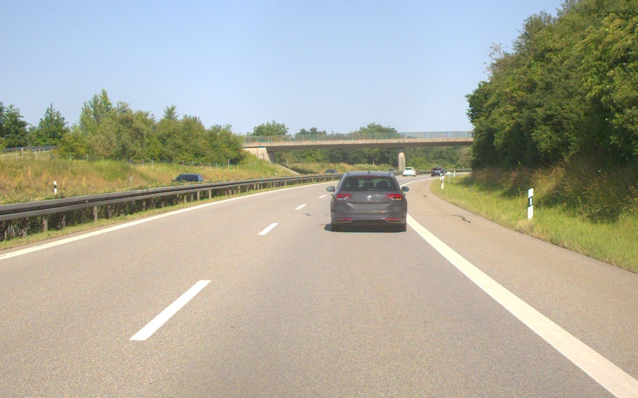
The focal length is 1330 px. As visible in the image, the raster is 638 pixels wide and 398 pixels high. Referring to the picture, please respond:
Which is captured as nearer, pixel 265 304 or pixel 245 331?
pixel 245 331

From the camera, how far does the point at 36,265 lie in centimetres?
1946

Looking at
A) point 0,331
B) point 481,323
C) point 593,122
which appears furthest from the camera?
point 593,122

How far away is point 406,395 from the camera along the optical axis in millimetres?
8883

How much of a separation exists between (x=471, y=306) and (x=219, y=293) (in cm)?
305

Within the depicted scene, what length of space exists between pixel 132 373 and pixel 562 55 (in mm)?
61607

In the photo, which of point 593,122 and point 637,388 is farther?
point 593,122

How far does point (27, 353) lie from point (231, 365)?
5.71 ft

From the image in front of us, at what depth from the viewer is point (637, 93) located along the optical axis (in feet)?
130

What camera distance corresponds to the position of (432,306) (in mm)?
14551

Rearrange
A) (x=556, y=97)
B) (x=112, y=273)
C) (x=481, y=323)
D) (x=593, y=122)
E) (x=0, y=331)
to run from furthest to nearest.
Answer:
(x=556, y=97)
(x=593, y=122)
(x=112, y=273)
(x=481, y=323)
(x=0, y=331)

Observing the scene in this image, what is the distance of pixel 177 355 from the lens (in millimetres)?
10627

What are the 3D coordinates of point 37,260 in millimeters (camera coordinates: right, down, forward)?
(-4313, 938, 20464)

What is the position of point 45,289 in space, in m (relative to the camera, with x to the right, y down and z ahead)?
(-3.27, 1.07, 15.99)

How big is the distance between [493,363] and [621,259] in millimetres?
11655

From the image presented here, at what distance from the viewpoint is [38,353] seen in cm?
1064

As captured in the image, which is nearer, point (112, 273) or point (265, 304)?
point (265, 304)

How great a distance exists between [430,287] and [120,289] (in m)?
3.86

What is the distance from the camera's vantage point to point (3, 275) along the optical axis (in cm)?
1766

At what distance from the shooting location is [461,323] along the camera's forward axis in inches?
511

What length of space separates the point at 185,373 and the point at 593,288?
27.9ft

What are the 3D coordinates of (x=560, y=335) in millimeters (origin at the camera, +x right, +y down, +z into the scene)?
(2195, 1238, 12119)

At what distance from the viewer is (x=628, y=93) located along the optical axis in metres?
39.4
